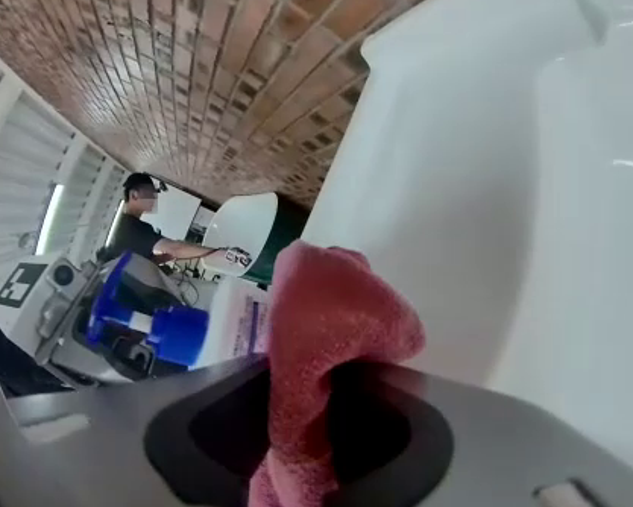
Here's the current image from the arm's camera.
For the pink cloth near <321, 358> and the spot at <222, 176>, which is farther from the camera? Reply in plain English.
The spot at <222, 176> is deeper.
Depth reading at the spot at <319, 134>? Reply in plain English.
It's about 58.8 centimeters away.
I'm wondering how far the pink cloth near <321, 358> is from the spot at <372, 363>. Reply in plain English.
I'd say 2.1 centimeters.
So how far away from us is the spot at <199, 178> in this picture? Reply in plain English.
184.4 centimeters, roughly.
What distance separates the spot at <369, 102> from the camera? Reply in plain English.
Roughly 26.3 centimeters.
